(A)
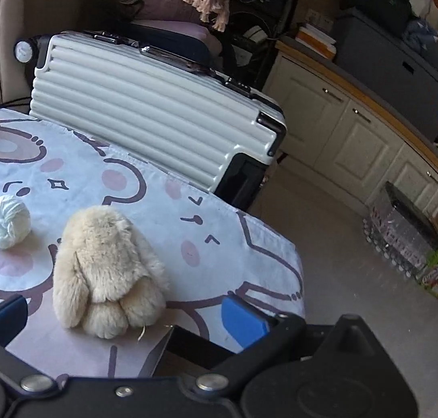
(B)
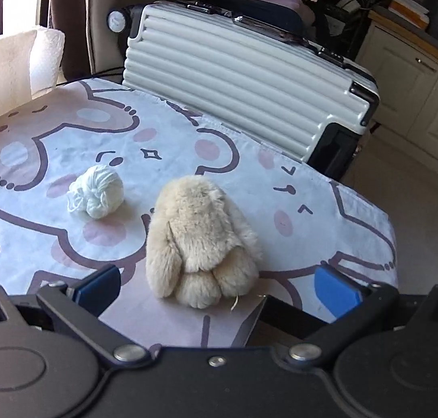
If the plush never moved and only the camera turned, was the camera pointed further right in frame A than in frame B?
Yes.
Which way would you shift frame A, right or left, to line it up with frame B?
Right.
